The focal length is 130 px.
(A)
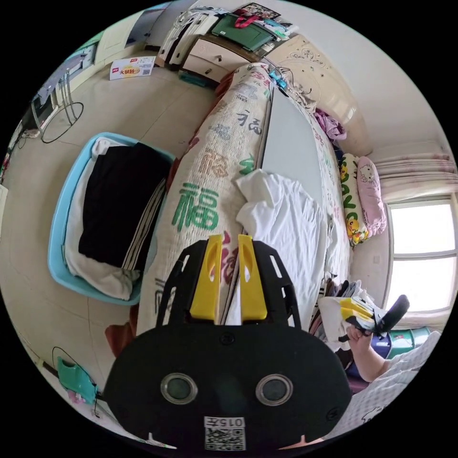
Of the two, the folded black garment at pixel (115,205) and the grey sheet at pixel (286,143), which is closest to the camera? the folded black garment
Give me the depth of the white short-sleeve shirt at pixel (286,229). 16.7 inches
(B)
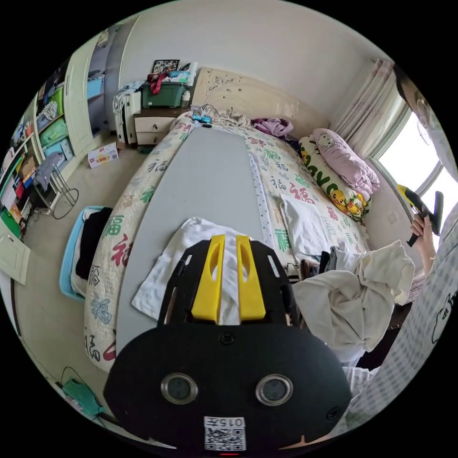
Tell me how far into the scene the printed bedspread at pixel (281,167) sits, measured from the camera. 38.3 inches
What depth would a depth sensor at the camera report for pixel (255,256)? 3.8 inches
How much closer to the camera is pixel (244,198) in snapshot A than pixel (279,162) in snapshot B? 25.9 inches
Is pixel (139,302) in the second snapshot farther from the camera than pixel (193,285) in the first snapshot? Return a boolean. true
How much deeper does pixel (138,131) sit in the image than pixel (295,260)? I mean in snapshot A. 6.4 inches
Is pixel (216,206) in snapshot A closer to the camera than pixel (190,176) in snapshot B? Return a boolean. true
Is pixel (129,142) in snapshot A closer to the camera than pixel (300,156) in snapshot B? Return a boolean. true
